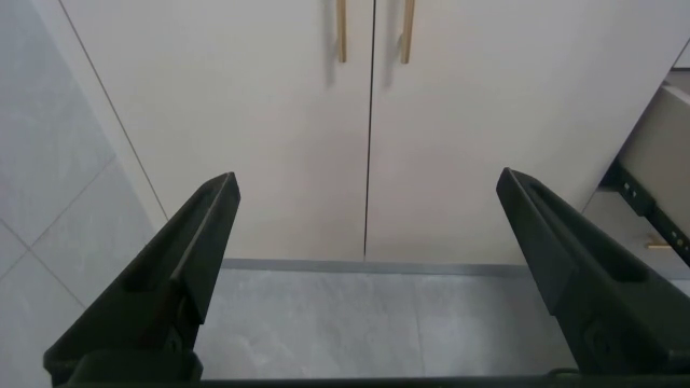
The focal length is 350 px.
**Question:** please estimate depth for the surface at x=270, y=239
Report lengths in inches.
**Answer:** Around 29.0 in

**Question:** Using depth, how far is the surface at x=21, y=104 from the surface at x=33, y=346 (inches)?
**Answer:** Around 12.7 in

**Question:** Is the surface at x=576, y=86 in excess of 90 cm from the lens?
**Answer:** No

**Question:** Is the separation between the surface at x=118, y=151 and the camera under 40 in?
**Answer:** Yes

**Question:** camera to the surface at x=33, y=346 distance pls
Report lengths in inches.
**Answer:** Around 18.2 in

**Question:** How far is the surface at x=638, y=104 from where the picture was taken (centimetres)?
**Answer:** Around 49.9 cm

